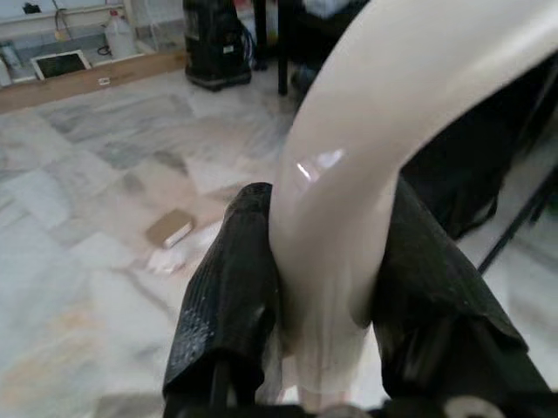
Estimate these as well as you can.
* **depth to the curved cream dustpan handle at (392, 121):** 2.9 inches.
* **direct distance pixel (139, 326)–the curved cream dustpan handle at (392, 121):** 35.7 inches.
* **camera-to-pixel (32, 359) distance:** 31.7 inches.
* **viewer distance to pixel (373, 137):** 3.0 inches.
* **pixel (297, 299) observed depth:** 2.6 inches.
